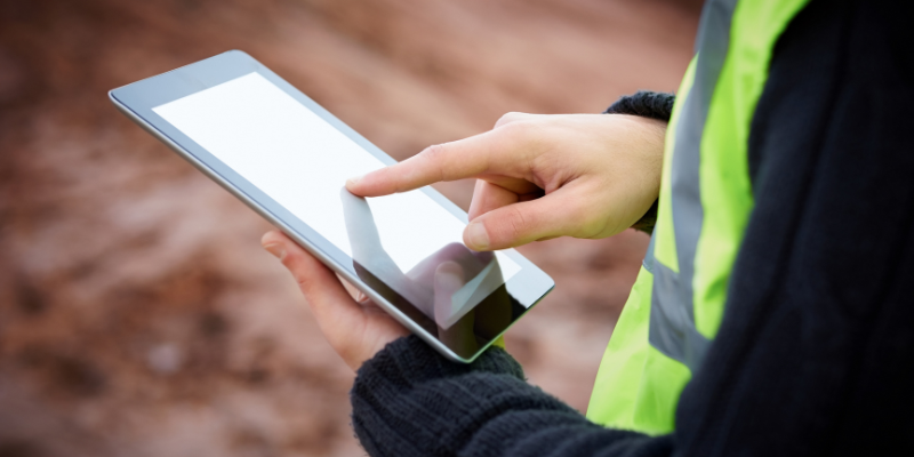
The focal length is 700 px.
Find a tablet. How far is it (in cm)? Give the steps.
Position in the image: (321, 208)
Endpoints: (160, 74), (513, 321)
Span in pixels = sqrt((513 - 160)**2 + (321 - 74)**2) = 431 px
True span ~ 23.0 cm
Depth = focal length * true span / span in pixels = 700 * 23.0 / 431 = 37.4 cm
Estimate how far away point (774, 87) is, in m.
0.225
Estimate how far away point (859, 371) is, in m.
0.207
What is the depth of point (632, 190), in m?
0.366
